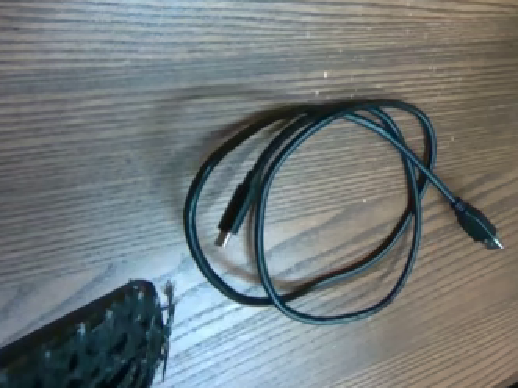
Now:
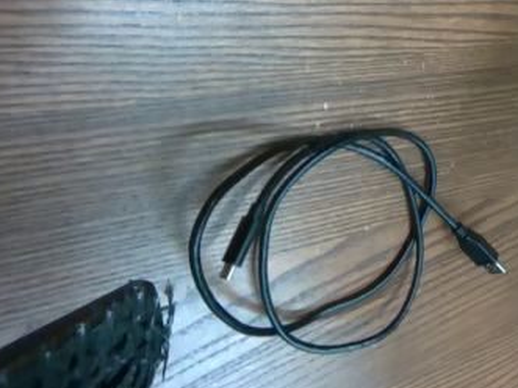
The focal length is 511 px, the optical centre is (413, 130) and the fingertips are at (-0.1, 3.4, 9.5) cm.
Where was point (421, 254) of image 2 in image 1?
[419, 228]
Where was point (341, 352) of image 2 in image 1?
[337, 324]
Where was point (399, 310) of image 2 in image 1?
[396, 283]
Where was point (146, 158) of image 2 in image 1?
[140, 122]
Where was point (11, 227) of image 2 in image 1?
[0, 188]
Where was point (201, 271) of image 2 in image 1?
[196, 239]
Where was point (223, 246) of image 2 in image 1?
[219, 214]
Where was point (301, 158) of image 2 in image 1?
[298, 127]
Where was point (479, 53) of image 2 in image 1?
[483, 26]
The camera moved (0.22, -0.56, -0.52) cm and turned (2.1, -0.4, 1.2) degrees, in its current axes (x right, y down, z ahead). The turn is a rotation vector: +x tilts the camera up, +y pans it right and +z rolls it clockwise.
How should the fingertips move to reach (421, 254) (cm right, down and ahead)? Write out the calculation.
In image 1: (419, 228)
Lens distortion: small
With the camera's turn undone = (419, 228) rotated by (-2.1, 0.4, -1.2) degrees = (425, 247)
Parallax in y = 247 - 254 = -7 px, too small to triangulate
Depth ≈ 31.9 cm
Right of the camera = (x - centre x) × depth / focal length = (421 - 413) × 31.9 / 511 = 0.5 cm
Down from the camera = (y - centre y) × depth / focal length = (254 - 130) × 31.9 / 511 = 7.7 cm
From the fingertips = (right, down, depth) - fingertips = (0.5, 7.7, 31.9) - (-0.1, 3.4, 9.5) = (0.6, 4.3, 22.4) cm
Would the fingertips close on that exact spot? no
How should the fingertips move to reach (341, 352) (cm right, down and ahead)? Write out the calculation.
In image 1: (337, 324)
Lens distortion: small
With the camera's turn undone = (337, 324) rotated by (-2.1, 0.4, -1.2) degrees = (344, 347)
Parallax in y = 347 - 352 = -5 px, too small to triangulate
Depth ≈ 29.2 cm
Right of the camera = (x - centre x) × depth / focal length = (341 - 413) × 29.2 / 511 = -4.1 cm
Down from the camera = (y - centre y) × depth / focal length = (352 - 130) × 29.2 / 511 = 12.7 cm
From the fingertips = (right, down, depth) - fingertips = (-4.1, 12.7, 29.2) - (-0.1, 3.4, 9.5) = (-4.0, 9.3, 19.7) cm
Would the fingertips close on that exact spot? no
